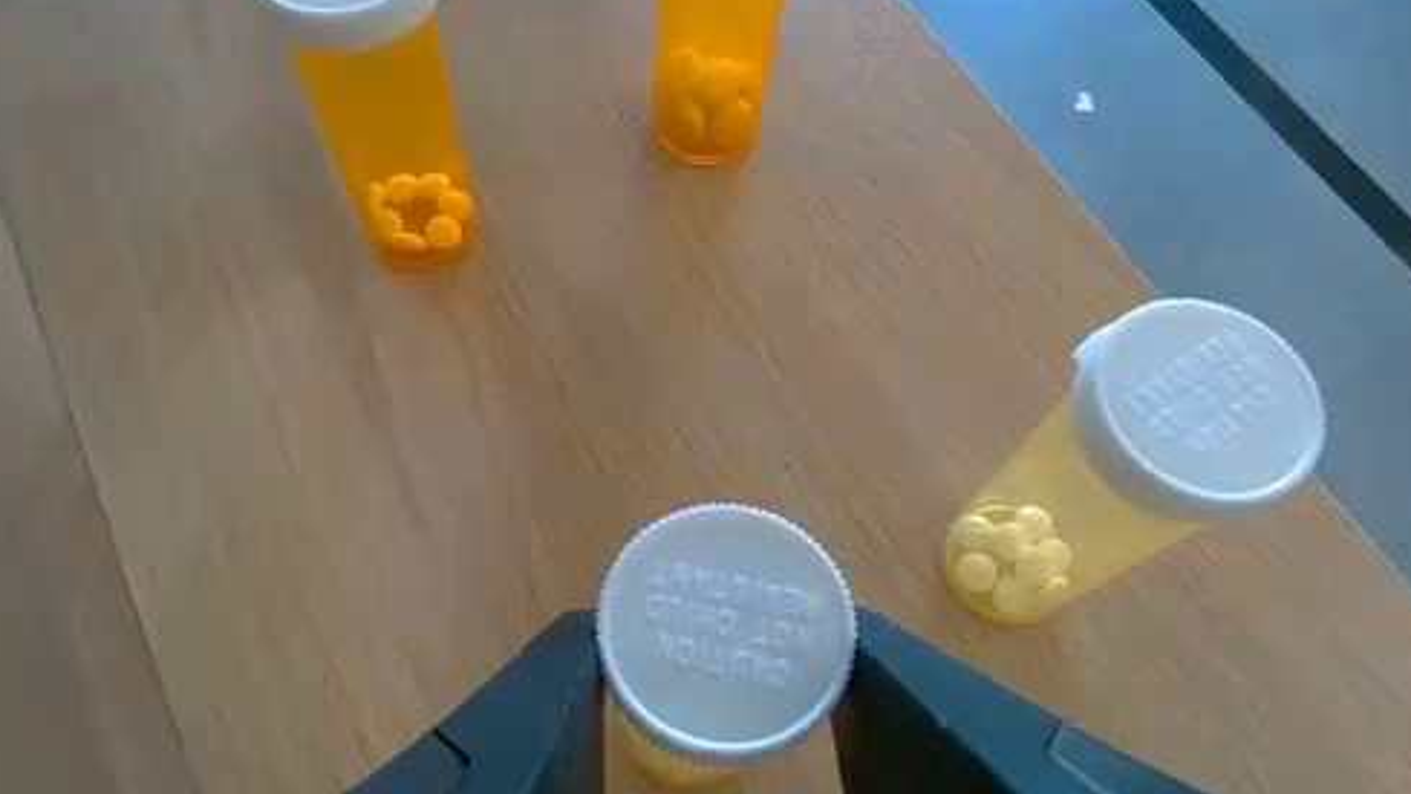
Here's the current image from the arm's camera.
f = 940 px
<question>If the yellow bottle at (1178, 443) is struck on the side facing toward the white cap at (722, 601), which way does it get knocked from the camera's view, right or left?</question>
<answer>right</answer>
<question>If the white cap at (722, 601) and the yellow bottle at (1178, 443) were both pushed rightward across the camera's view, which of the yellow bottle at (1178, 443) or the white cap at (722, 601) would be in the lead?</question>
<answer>the yellow bottle</answer>
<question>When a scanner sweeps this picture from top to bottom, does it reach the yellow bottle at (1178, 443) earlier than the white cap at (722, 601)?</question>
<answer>yes</answer>
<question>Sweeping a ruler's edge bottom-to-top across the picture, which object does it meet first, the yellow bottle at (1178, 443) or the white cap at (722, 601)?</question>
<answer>the white cap</answer>
